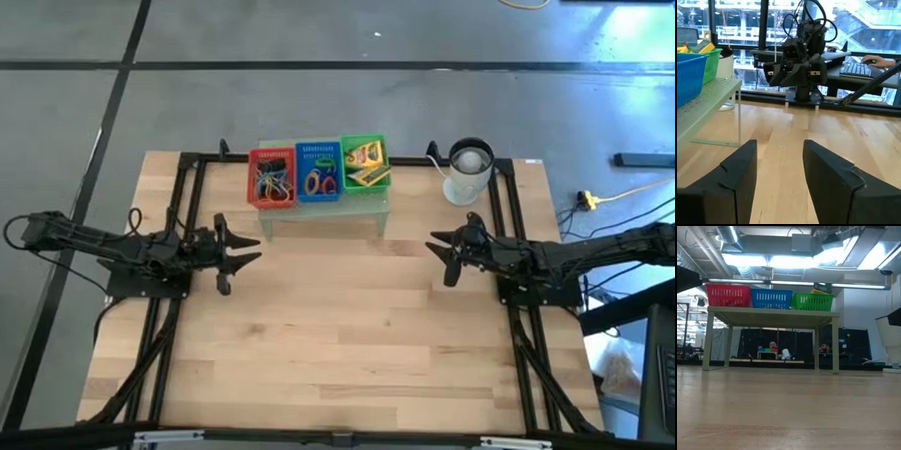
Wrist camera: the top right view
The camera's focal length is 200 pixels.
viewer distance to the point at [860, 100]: 31.4 in
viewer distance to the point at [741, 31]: 113.0 in
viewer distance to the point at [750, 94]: 30.4 in
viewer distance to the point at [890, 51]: 118.4 in
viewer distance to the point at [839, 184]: 2.7 in
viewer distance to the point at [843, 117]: 26.4 in
